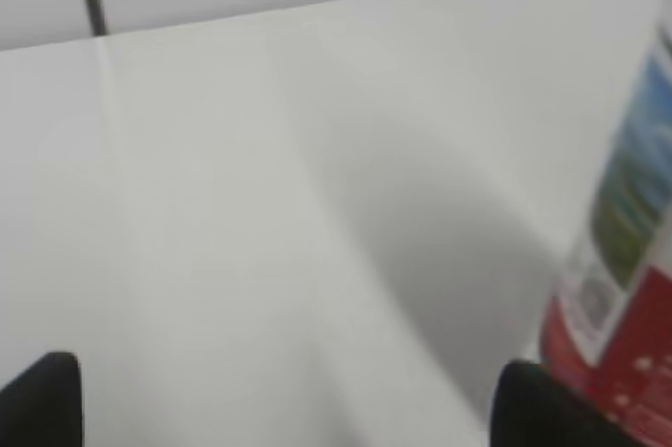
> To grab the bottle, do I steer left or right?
Right.
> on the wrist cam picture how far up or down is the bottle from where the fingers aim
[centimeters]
Up by 0.5 centimetres.
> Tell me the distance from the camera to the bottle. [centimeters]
12.9 centimetres.
